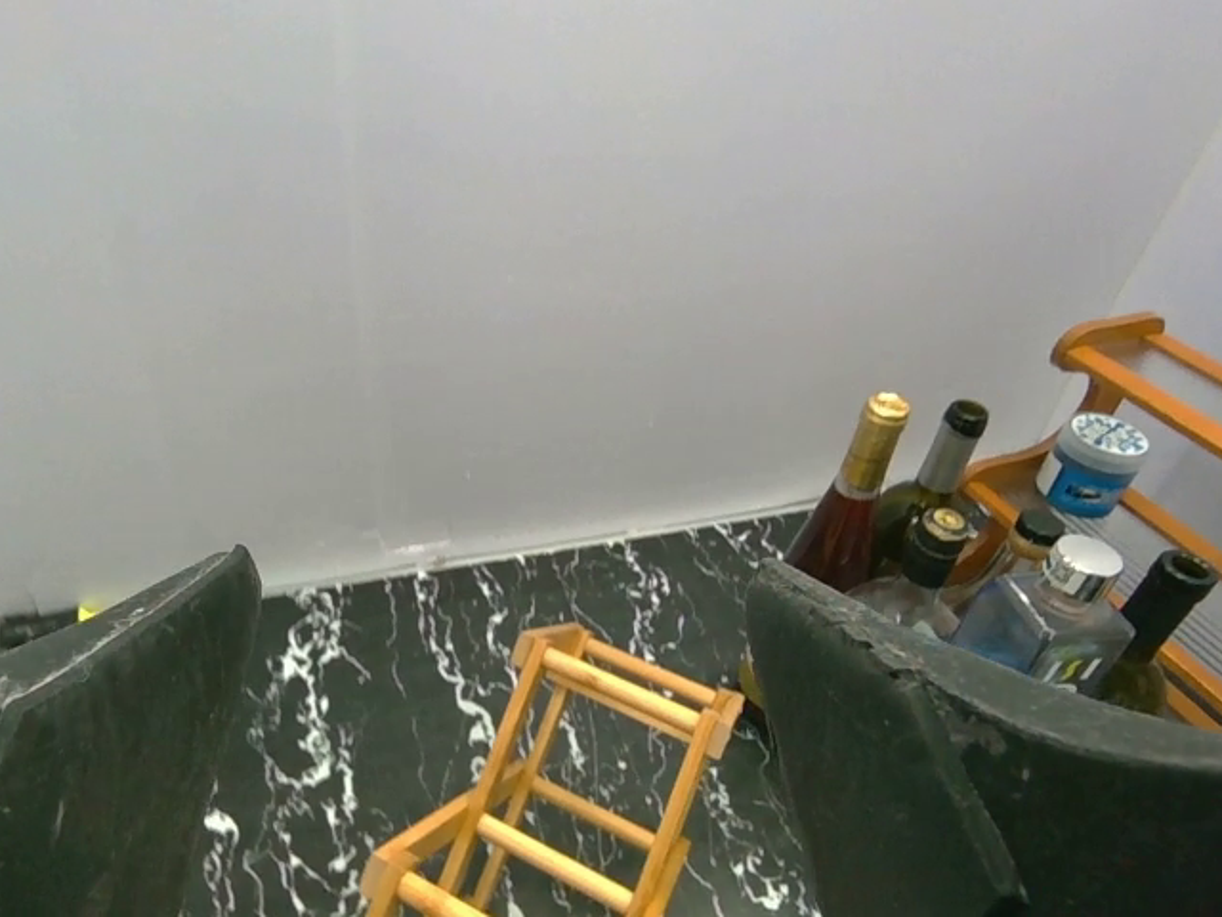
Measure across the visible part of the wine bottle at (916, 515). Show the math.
Actual span ≈ 13.6 cm
Edge pixels: (873, 573), (986, 424)
Span in the image = sqrt((986 - 873)^2 + (573 - 424)^2) = 187 px
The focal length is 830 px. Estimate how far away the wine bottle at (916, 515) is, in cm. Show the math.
Depth = focal length * actual span / span in the image = 830 * 13.6 / 187 = 60.4 cm
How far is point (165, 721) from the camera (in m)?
0.110
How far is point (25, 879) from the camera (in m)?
0.079
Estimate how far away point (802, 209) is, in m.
0.746
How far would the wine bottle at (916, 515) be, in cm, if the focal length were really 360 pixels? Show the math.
Depth = focal length * actual span / span in the image = 360 * 13.6 / 187 = 26.2 cm
